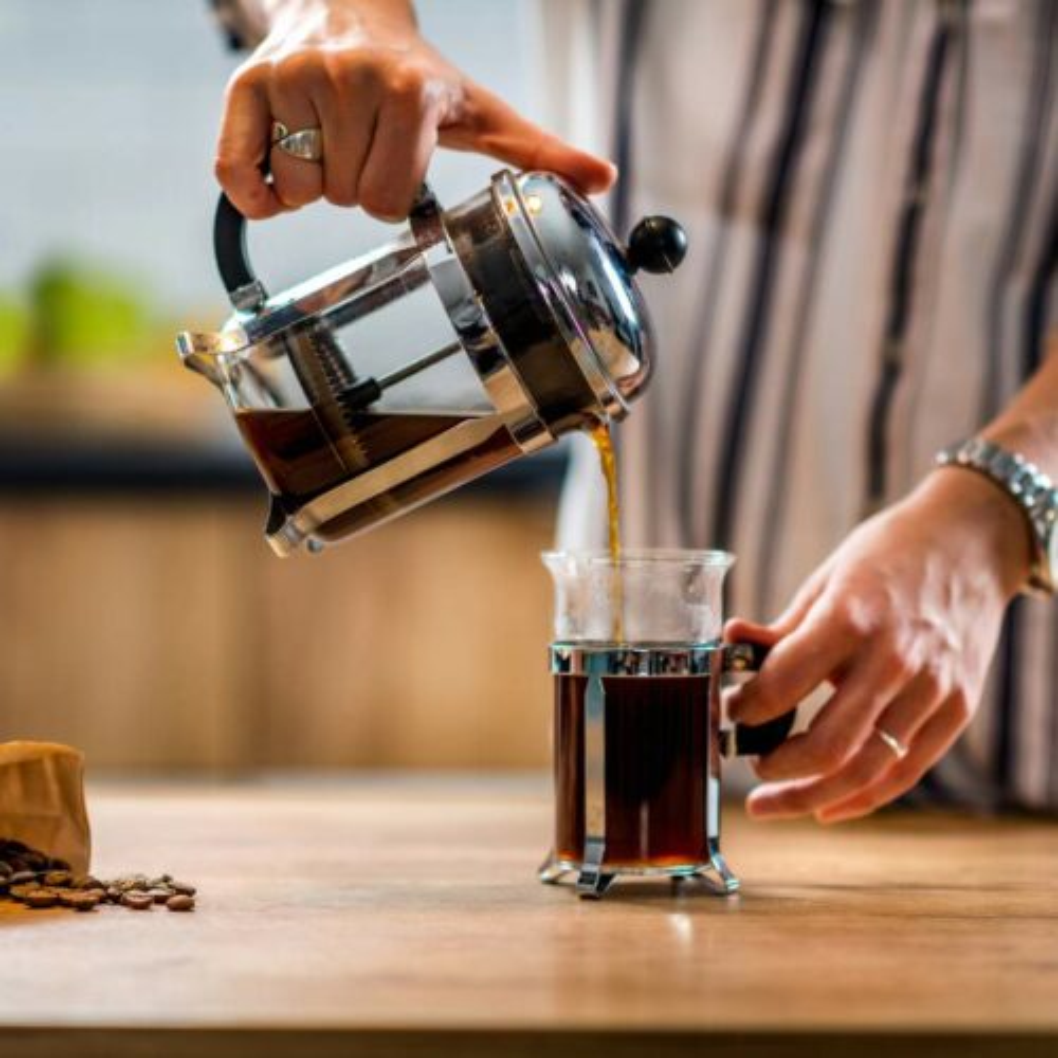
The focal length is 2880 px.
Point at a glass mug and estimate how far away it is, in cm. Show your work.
Position in the image: (646, 716)
Endpoints: (637, 872), (650, 551)
Size in the image = √((650 - 637)² + (872 - 551)²) = 321 px
True size ≈ 12.6 cm
Depth = focal length × true size / size in the image = 2880 × 12.6 / 321 = 113.0 cm
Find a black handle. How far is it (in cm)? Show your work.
Position in the image: (240, 254)
Endpoints: (216, 263), (436, 199)
Size in the image = √((436 - 216)² + (263 - 199)²) = 229 px
True size ≈ 8.9 cm
Depth = focal length × true size / size in the image = 2880 × 8.9 / 229 = 111.9 cm
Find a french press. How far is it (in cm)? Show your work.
Position in the image: (432, 352)
Endpoints: (242, 428), (682, 246)
Size in the image = √((682 - 242)² + (428 - 246)²) = 476 px
True size ≈ 18.1 cm
Depth = focal length × true size / size in the image = 2880 × 18.1 / 476 = 109.5 cm
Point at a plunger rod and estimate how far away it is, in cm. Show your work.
Position in the image: (394, 377)
Endpoints: (343, 403), (462, 345)
Size in the image = √((462 - 343)² + (403 - 345)²) = 132 px
True size ≈ 5.0 cm
Depth = focal length × true size / size in the image = 2880 × 5.0 / 132 = 109.1 cm
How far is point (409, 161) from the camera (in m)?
1.125
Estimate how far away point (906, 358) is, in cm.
146.6
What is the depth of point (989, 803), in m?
1.450
